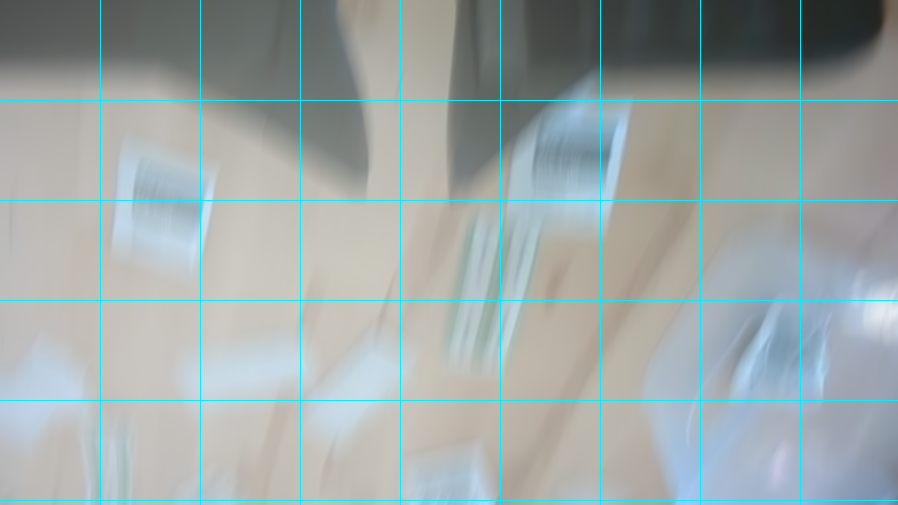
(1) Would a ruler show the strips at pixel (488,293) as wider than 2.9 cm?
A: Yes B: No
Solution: A
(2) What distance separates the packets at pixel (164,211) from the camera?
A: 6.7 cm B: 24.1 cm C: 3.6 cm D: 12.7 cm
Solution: B
